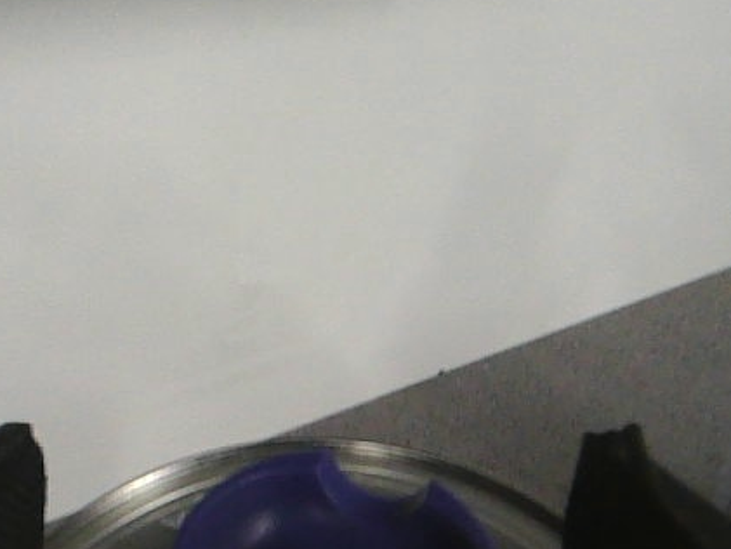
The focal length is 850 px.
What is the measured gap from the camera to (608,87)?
0.53m

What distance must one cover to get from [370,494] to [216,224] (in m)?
0.25

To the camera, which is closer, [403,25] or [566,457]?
[403,25]

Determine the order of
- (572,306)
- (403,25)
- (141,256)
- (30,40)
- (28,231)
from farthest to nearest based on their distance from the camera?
1. (572,306)
2. (403,25)
3. (141,256)
4. (28,231)
5. (30,40)

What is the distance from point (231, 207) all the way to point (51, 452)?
5.80 inches

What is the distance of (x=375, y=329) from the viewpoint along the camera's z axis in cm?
50.5

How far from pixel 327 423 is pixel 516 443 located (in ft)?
0.35

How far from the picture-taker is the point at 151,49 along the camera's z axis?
0.36 meters

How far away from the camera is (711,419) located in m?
0.53

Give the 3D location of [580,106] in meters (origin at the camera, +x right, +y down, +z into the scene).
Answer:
(0.129, -0.101, 0.522)

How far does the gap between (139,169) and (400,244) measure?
0.17 m

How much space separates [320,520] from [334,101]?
0.28 metres

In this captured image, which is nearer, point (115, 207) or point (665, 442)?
point (115, 207)

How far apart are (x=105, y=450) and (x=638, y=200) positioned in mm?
384

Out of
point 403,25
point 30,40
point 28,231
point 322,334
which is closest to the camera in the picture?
point 30,40

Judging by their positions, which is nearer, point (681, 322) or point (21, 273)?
point (21, 273)

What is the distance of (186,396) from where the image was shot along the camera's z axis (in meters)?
0.45

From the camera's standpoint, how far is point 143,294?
1.321 feet

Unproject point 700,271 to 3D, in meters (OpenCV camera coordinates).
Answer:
(0.258, -0.003, 0.683)

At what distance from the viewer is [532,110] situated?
1.644 feet

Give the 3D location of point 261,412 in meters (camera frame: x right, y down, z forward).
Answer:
(-0.059, 0.077, 0.480)

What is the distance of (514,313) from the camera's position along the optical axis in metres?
0.57

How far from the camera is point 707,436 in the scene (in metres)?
0.52
